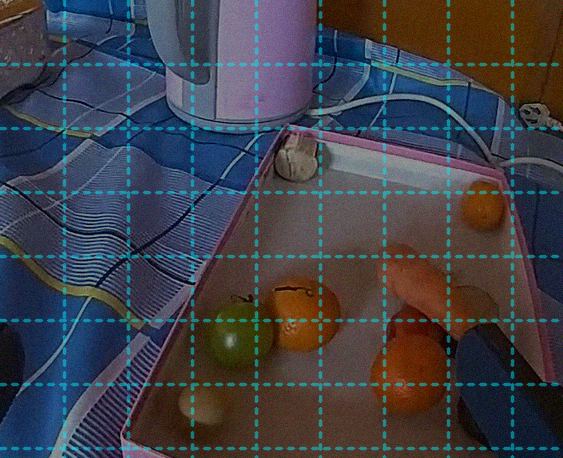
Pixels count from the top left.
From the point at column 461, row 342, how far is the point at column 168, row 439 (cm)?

The point at column 461, row 342 and the point at column 168, row 439 sit about 15.2 cm from each other.

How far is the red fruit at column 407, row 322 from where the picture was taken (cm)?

In this image, the depth of the red fruit at column 407, row 322 is roughly 26.4 cm.

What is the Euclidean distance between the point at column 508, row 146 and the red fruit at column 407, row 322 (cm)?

The segment joining the point at column 508, row 146 and the red fruit at column 407, row 322 has a length of 32.1 cm.

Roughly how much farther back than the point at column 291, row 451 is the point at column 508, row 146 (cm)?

The front-to-back separation from the point at column 291, row 451 back to the point at column 508, row 146 is 28.1 cm.

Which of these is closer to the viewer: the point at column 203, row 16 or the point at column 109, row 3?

Between the point at column 203, row 16 and the point at column 109, row 3, the one closer to the camera is the point at column 203, row 16.

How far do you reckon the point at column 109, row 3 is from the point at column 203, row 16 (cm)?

The estimated distance from the point at column 203, row 16 to the point at column 109, row 3 is 35.7 cm.

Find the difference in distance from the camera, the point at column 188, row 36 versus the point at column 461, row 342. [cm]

The distance from the camera to the point at column 188, row 36 exceeds that to the point at column 461, row 342 by 25.9 cm.

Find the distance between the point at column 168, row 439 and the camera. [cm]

The point at column 168, row 439 lies at roughly 21.4 cm from the camera.

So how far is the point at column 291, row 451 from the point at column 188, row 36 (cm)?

Taking depth into account, the point at column 291, row 451 and the point at column 188, row 36 are 29.9 cm apart.

